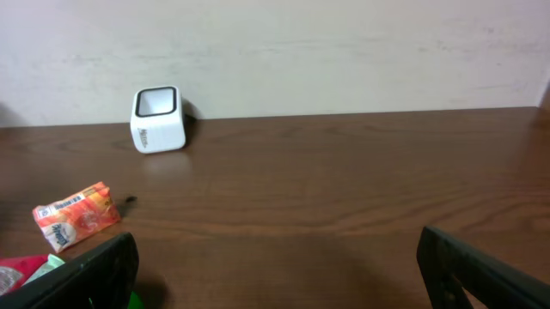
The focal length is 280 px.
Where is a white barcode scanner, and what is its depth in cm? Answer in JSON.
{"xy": [157, 112], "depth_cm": 49.8}
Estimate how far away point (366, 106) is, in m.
0.583
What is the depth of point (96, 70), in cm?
56.6
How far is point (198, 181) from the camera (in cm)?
41.4
